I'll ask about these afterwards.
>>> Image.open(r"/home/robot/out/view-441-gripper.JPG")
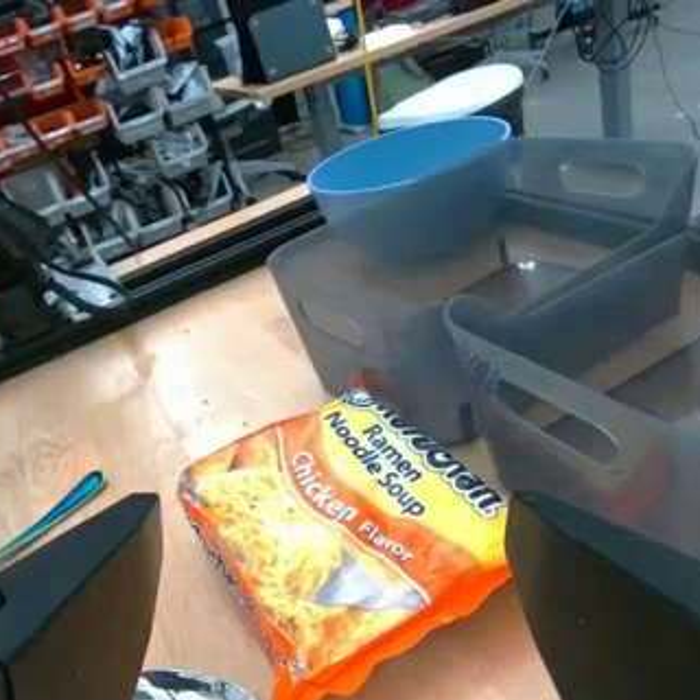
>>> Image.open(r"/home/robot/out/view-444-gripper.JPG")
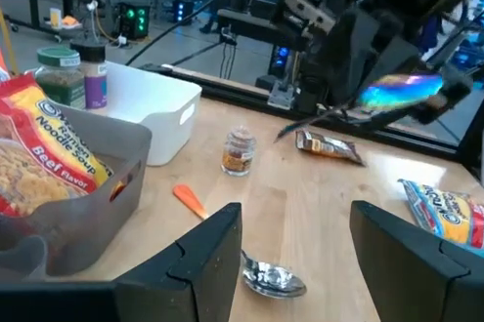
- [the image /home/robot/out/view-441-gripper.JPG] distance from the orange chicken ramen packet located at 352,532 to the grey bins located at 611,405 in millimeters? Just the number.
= 102
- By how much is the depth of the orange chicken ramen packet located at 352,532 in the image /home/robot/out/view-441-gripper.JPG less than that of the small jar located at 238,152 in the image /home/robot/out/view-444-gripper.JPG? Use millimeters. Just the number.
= 156
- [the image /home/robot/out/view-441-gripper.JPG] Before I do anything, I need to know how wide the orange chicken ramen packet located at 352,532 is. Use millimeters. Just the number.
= 101
